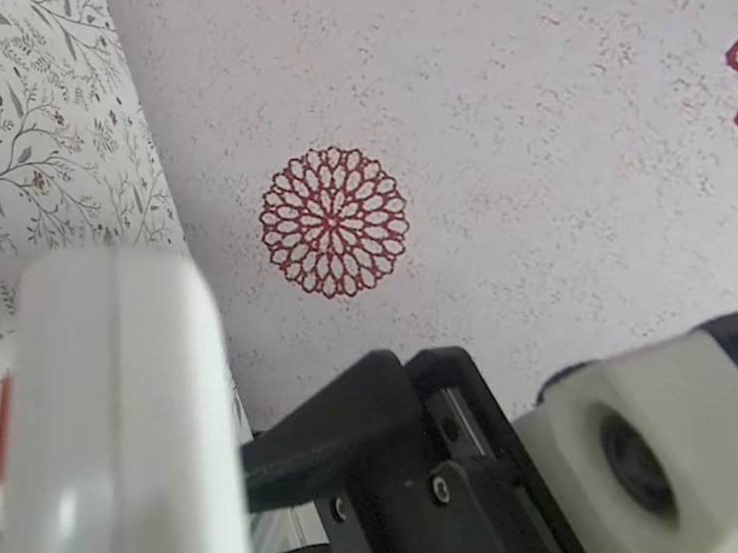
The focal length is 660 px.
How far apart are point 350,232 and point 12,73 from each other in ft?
1.499

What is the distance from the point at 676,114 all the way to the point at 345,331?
393 mm

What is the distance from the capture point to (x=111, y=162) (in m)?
0.634

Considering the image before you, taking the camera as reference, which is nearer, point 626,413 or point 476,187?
point 626,413

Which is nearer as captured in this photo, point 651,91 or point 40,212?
point 40,212

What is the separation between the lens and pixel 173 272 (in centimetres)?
8.0

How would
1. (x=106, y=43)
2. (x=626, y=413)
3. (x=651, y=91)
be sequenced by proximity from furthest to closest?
(x=651, y=91)
(x=106, y=43)
(x=626, y=413)

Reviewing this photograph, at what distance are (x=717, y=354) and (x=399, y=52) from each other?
710mm

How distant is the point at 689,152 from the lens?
0.809 m

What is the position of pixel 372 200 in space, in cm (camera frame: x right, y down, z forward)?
(0.0, -8.5, 83.7)

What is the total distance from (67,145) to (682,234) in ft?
2.036

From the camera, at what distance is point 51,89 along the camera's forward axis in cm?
54.7

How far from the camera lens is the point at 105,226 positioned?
0.583 m

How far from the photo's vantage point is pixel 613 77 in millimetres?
803

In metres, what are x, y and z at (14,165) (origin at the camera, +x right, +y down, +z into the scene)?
(-0.267, -0.077, 0.455)

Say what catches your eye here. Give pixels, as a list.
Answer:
- remote control (112, 332)

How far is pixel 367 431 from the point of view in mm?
202

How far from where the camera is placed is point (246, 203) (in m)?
0.845
